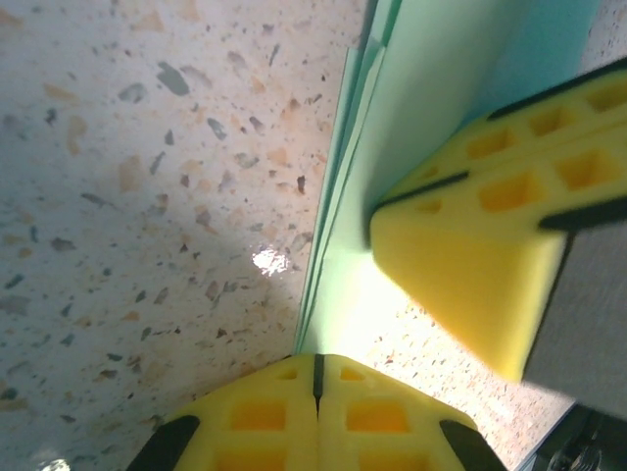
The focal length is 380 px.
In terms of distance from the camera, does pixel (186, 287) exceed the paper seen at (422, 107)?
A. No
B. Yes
A.
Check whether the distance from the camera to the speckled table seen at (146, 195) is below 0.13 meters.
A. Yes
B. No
A.
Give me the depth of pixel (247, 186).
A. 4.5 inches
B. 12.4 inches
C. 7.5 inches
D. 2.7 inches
D.
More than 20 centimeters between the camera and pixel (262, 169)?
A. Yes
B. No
B.
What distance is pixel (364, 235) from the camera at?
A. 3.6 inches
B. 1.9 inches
A.
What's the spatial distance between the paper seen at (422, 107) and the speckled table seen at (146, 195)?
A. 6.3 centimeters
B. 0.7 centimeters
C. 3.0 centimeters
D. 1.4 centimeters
A.
